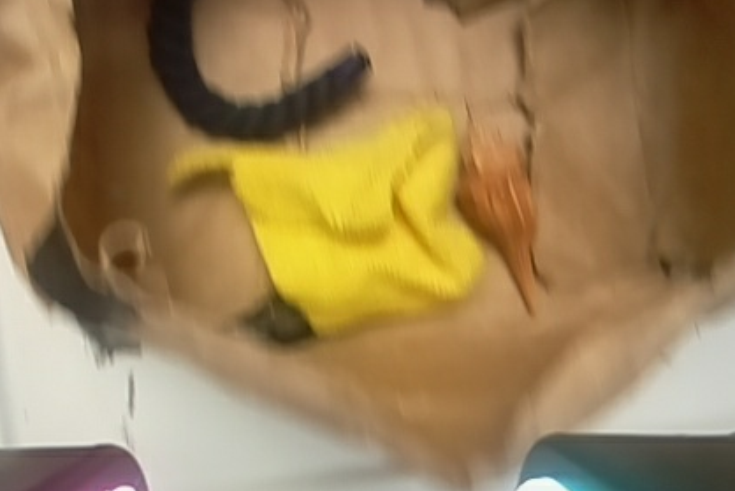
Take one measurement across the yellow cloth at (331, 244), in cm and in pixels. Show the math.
Physical span: about 7.0 cm
Opposite edges: (313, 152), (348, 327)
Span in the image = sqrt((348 - 313)^2 + (327 - 152)^2) = 178 px
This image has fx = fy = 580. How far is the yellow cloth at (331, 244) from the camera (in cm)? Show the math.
Distance from the camera = focal length * physical span / span in the image = 580 * 7.0 / 178 = 22.8 cm
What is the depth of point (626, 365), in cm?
14.2
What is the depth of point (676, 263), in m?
0.24
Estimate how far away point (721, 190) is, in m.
0.21
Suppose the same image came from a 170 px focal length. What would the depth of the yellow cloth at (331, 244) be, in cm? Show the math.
Distance from the camera = focal length * physical span / span in the image = 170 * 7.0 / 178 = 6.7 cm
